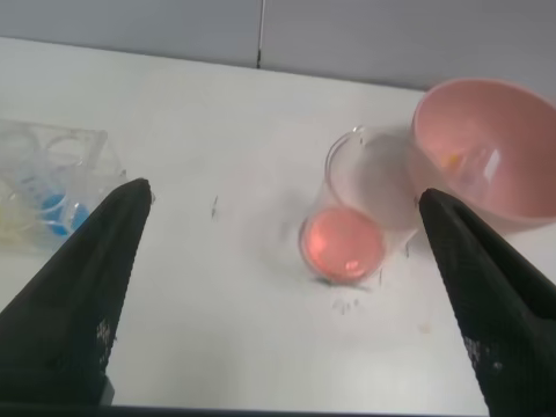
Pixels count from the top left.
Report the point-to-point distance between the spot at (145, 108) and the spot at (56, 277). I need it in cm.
Approximately 34.9 cm.
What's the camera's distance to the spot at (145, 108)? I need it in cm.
Roughly 38.8 cm.
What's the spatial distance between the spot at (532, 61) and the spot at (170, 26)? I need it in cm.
My estimate is 38.2 cm.
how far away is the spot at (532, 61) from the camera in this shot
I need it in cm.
40.6 cm from the camera.
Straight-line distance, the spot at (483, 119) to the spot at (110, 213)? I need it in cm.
roughly 37.8 cm
